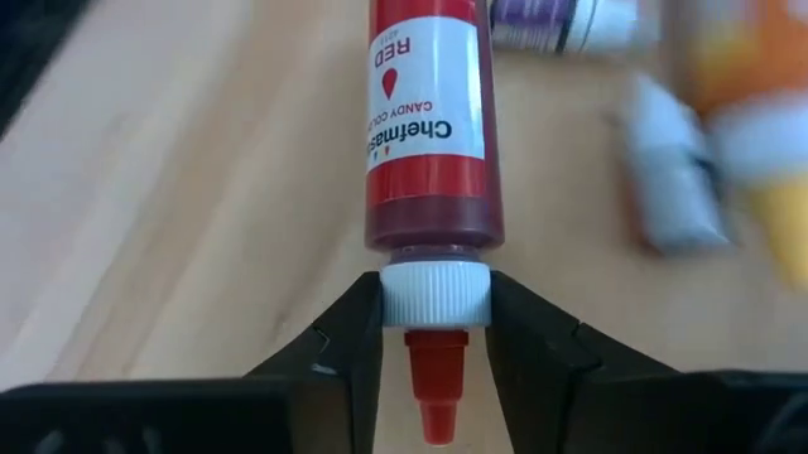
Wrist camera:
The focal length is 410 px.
Seen from the wrist camera, the orange bottle near (758,115) sits off the gripper axis vertically, at 5 cm up.
The red food coloring bottle near (429,140) appears at a camera distance of 10 cm.
According to the wrist camera, the red food coloring bottle near (429,140) sits relative to the claw's center line at 4 cm up.
Compared with the jaws, the orange bottle near (758,115) is off to the right.
